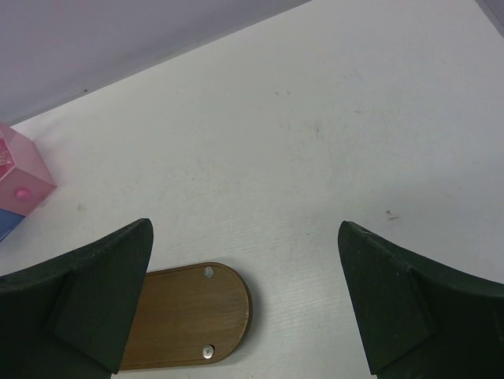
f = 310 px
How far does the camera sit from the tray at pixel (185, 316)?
32.9 centimetres
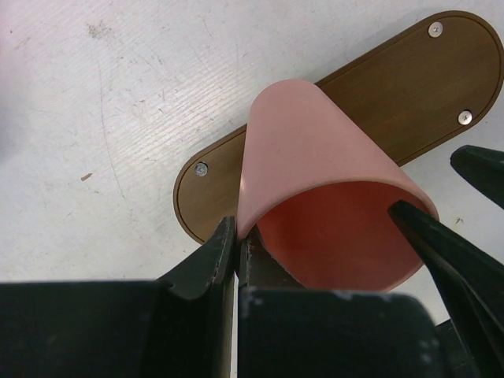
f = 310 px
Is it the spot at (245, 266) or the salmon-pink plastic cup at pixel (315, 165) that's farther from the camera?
the salmon-pink plastic cup at pixel (315, 165)
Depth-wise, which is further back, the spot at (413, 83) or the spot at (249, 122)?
the spot at (413, 83)
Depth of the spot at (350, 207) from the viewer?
18.3 centimetres
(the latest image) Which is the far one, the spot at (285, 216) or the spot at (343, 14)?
the spot at (343, 14)
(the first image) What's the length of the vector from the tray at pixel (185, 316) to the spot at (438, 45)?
44.0 centimetres
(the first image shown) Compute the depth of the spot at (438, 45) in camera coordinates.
38.4 centimetres
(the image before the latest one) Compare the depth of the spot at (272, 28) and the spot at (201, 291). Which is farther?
the spot at (272, 28)
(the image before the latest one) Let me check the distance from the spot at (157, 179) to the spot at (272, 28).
30.8 centimetres
